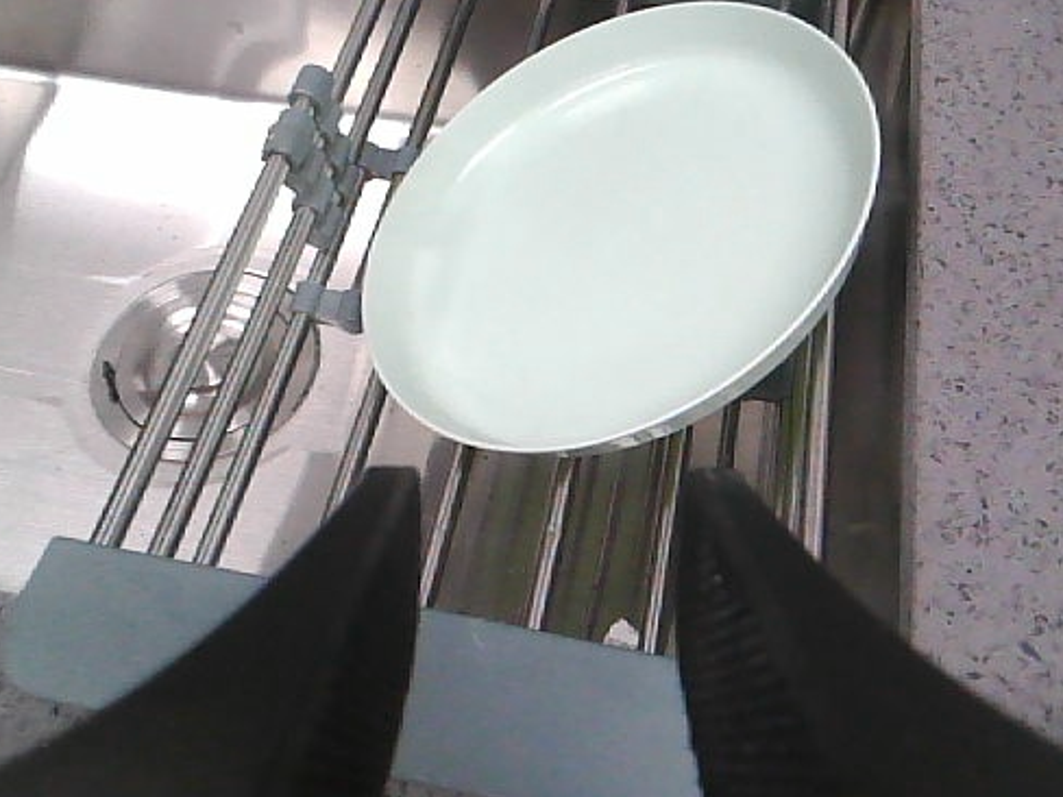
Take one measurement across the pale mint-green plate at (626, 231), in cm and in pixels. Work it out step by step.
Actual span ≈ 17.5 cm
Opposite edges: (372, 358), (875, 107)
Span in pixels = sqrt((875 - 372)^2 + (358 - 107)^2) = 562 px
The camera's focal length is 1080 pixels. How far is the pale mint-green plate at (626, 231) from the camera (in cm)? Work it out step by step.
Distance = focal length * actual span / span in pixels = 1080 * 17.5 / 562 = 33.6 cm
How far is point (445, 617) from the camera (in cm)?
24.5
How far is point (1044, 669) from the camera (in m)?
0.234
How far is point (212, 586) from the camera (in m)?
0.249
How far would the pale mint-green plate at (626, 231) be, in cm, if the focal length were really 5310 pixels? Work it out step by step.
Distance = focal length * actual span / span in pixels = 5310 * 17.5 / 562 = 165.3 cm
